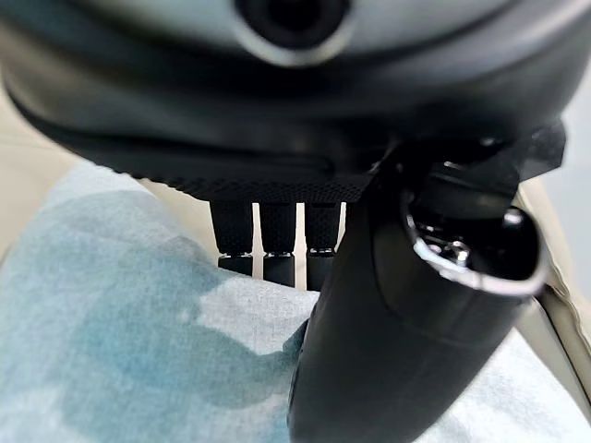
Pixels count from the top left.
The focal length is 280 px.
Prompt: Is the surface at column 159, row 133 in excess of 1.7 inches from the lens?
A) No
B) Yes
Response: B

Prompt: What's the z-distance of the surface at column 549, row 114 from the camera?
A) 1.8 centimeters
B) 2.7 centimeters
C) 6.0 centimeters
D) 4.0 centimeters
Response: C

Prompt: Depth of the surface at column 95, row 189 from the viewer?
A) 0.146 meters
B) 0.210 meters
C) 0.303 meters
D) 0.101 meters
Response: A

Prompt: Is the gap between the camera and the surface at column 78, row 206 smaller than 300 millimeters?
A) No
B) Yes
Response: B

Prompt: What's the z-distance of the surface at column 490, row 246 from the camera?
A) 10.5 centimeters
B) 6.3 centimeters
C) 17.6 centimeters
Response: B

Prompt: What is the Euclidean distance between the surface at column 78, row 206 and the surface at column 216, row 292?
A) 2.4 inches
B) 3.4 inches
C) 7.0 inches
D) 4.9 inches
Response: B

